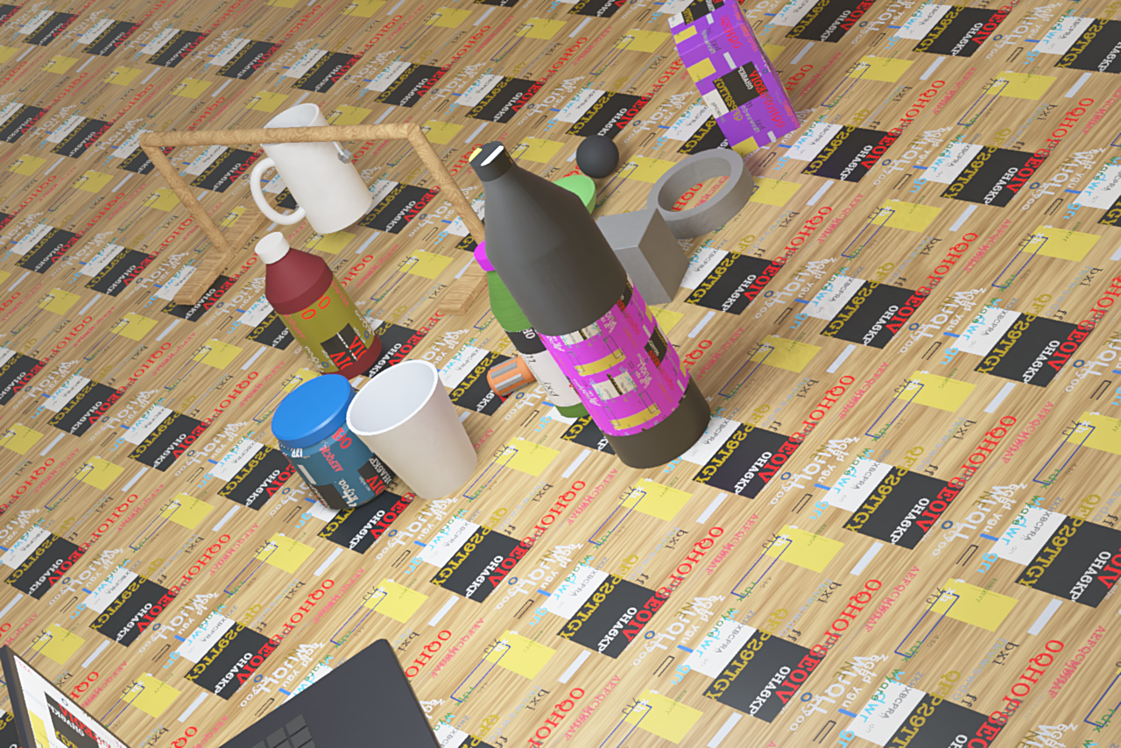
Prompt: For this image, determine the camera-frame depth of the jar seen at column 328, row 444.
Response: approx. 7.3 ft

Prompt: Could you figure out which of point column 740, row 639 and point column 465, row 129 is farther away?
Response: point column 465, row 129

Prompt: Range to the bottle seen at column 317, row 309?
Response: approx. 7.8 ft

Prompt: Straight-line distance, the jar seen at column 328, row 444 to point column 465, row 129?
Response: approx. 1.9 ft

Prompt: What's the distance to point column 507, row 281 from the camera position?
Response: approx. 6.6 ft

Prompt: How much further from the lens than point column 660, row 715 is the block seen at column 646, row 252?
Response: approx. 1.2 ft

